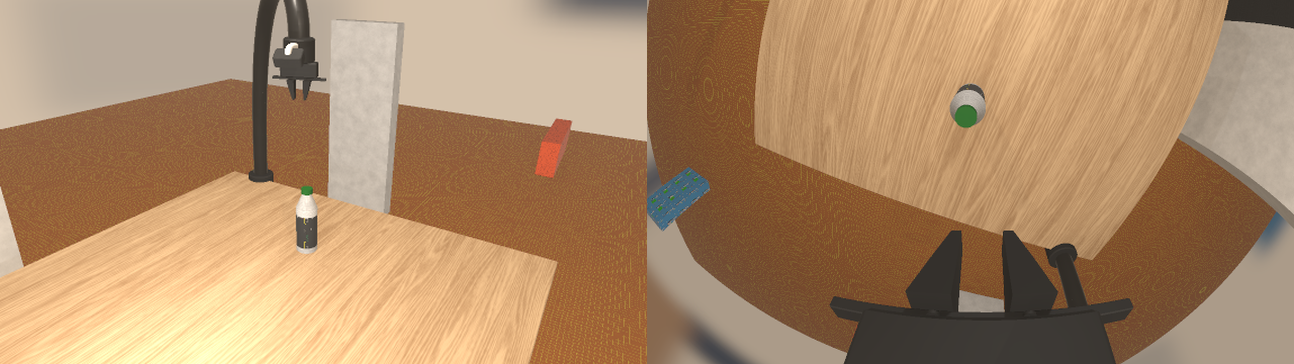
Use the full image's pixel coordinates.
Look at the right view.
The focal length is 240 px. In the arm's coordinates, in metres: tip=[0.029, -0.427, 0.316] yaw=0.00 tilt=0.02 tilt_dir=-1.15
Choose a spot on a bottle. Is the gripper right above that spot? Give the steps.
Bottle: pixel (965, 111)
Going straight down, the gripper lands at: (980, 117)
Error right in the picture ~ -0.019 m
Error up in the picture ~ 0.018 m
Picture right, in the arm's axes = (cos(yaw), sin(yaw)) = (cos(0.00), sin(0.00)) = (1.000, 0.000)
Picture up, in the arm's axes = (-sin(yaw), cos(yaw)) = (0.000, 1.000)
Move = error right * picture right + error up * picture up = -0.019 * (1.000, 0.000) + 0.018 * (0.000, 1.000) = (-0.019, 0.018) m
Target = tip + move = (0.029, -0.427) + (-0.019, 0.018) = (0.010, -0.409) m
Distance to move = sqrt((-0.019)**2 + 0.018**2) = 0.026 m
Lined up (within 0.02 m)? 0.026 >= 0.02, so no
